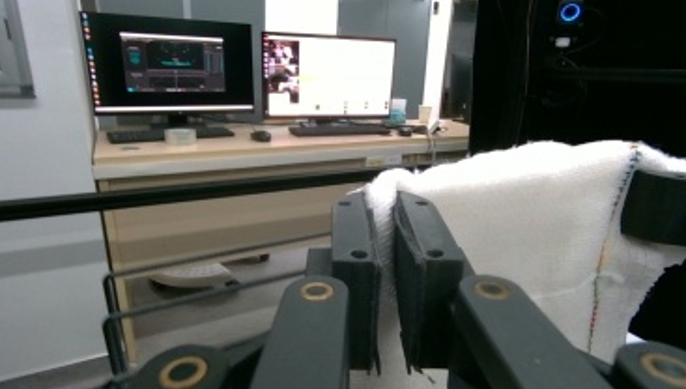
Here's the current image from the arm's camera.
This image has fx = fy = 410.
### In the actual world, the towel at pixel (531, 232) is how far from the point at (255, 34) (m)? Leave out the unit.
1.79

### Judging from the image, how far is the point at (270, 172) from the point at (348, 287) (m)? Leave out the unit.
1.38

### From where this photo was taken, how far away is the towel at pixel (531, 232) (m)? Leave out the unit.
0.12

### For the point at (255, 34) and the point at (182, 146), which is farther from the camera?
point at (255, 34)

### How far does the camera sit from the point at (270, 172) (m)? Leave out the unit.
1.44

